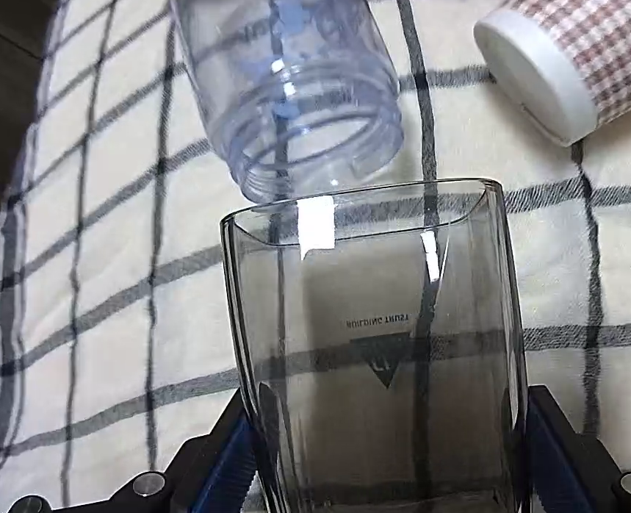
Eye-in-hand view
Prompt: Locate the checked paper cup with one point.
Response: column 621, row 15

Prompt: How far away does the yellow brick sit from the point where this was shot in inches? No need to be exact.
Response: no yellow brick in view

